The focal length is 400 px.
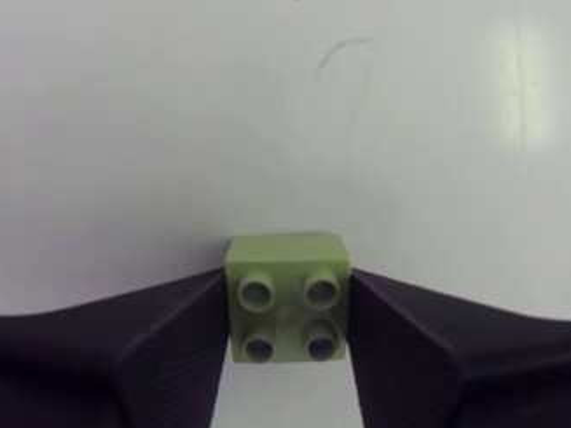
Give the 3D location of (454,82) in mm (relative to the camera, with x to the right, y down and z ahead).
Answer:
(52, -39, 109)

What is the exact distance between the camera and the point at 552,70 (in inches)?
4.36

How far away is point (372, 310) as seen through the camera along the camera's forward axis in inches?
3.13

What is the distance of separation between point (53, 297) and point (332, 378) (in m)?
0.099

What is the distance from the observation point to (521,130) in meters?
0.115

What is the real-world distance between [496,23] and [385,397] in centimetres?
11.5

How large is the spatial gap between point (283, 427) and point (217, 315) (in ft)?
0.247

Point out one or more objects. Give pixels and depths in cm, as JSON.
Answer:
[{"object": "light green duplo brick", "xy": [288, 297], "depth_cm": 9.6}]

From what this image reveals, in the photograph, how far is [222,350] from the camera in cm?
9.6

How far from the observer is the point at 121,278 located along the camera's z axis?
0.116 metres

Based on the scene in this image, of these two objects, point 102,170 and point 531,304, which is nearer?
point 102,170

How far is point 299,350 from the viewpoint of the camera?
0.101m

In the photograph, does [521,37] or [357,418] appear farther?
[357,418]

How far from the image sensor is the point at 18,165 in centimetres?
10.4

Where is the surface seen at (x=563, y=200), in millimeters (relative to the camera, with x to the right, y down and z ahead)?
(105, -2, 123)

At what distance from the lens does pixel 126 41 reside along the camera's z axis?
0.098 meters

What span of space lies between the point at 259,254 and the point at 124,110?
0.182 feet
